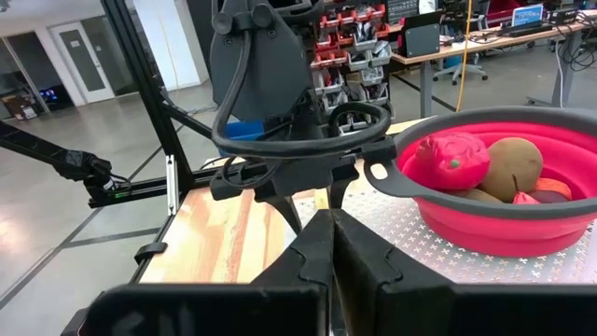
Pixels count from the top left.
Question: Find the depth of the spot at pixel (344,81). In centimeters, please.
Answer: approximately 234.5 cm

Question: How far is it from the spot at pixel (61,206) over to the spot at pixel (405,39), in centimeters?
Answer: approximately 335.8 cm

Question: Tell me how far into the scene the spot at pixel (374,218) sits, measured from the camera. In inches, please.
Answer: approximately 13.6 in

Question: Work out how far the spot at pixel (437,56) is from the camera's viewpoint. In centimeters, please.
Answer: approximately 213.4 cm

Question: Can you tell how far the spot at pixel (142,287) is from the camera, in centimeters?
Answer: approximately 3.5 cm

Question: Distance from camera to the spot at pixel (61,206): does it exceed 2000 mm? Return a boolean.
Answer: true

